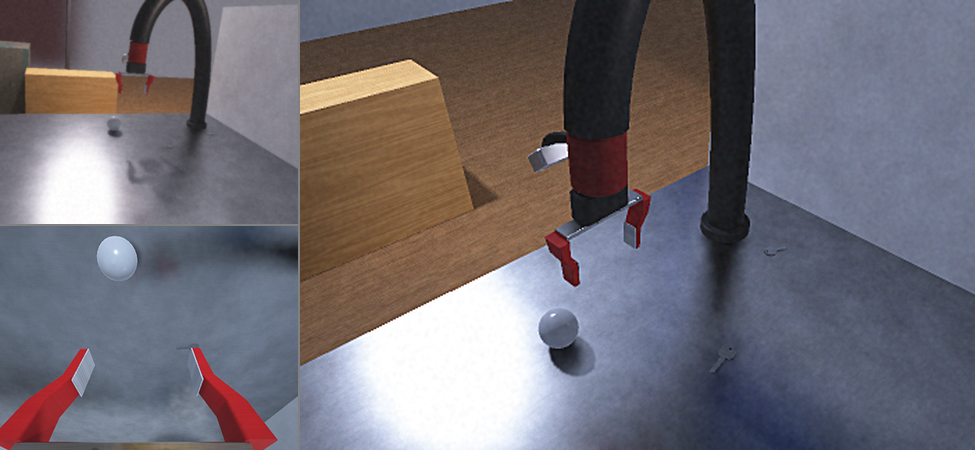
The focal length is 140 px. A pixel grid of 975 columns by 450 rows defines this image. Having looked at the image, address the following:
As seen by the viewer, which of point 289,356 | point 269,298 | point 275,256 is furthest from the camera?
point 289,356

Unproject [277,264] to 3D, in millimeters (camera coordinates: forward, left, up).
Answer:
(225, -208, 118)

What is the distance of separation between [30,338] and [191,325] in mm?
377

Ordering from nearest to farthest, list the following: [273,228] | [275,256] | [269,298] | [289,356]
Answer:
[273,228] → [275,256] → [269,298] → [289,356]

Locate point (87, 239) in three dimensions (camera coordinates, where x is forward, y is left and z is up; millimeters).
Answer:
(213, 94, 150)

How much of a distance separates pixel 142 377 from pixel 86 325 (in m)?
0.212

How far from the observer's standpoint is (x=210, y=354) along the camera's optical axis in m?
0.343

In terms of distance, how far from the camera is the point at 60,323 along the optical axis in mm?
303

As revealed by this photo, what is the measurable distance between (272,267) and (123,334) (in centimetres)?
29.5

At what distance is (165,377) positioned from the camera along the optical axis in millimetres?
401

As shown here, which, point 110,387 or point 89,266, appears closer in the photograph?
point 89,266

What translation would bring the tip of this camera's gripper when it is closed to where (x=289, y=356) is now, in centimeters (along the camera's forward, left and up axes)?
(21.0, -35.0, -2.7)

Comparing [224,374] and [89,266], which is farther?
[224,374]

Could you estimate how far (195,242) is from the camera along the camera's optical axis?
21.1 centimetres

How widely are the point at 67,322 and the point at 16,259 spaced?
0.128 metres

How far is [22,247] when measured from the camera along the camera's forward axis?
22.2 cm

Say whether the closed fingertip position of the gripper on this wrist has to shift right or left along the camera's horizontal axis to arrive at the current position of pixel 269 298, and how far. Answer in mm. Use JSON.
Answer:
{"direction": "right", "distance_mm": 231}

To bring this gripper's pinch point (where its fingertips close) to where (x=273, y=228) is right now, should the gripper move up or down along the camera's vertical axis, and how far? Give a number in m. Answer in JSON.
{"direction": "up", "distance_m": 0.174}

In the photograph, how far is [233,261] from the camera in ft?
0.736

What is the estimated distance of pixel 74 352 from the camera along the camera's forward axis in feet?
1.160

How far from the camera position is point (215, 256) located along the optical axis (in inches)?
8.67

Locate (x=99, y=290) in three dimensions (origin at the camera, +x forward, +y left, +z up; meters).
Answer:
(0.258, 0.092, 0.088)

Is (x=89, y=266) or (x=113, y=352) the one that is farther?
(x=113, y=352)

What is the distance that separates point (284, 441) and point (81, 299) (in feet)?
2.446

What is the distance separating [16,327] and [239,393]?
0.629 m

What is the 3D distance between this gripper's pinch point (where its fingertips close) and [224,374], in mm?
349

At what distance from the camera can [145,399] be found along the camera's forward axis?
1.556ft
